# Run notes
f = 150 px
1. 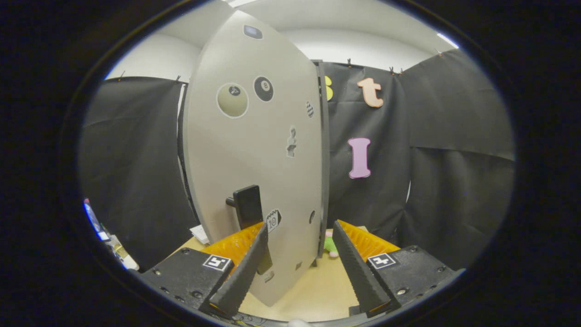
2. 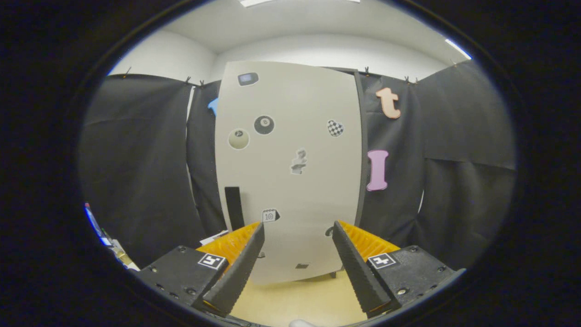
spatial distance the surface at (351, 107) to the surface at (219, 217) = 113.7 centimetres
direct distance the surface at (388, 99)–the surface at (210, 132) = 129.0 centimetres
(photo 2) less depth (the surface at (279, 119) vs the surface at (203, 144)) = the surface at (279, 119)
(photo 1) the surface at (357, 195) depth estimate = 92.8 centimetres
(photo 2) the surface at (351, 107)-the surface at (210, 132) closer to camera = the surface at (351, 107)
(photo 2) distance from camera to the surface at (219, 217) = 96.1 centimetres
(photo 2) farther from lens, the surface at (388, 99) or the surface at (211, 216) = the surface at (211, 216)
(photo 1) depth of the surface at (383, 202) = 89.5 centimetres
